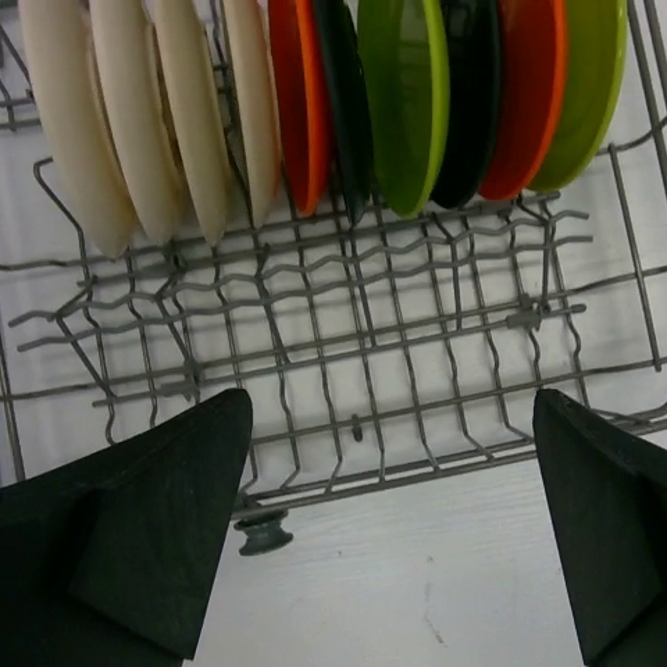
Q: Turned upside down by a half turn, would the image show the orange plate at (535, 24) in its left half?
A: Yes.
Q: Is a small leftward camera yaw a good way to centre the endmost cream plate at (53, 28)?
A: Yes.
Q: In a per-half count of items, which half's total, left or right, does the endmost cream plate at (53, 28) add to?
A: Left.
